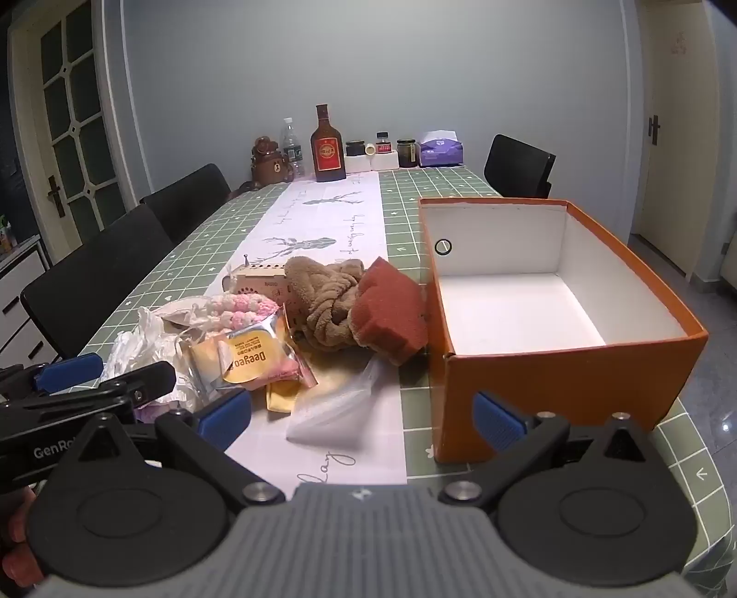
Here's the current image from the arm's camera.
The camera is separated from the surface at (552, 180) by 118 cm.
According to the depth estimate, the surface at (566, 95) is 98 cm from the camera.
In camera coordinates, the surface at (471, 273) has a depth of 48 cm.
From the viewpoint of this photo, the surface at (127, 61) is 88 cm away.
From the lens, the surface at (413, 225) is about 66 cm away.
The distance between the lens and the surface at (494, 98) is 102 cm.
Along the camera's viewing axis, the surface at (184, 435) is 7 cm out.
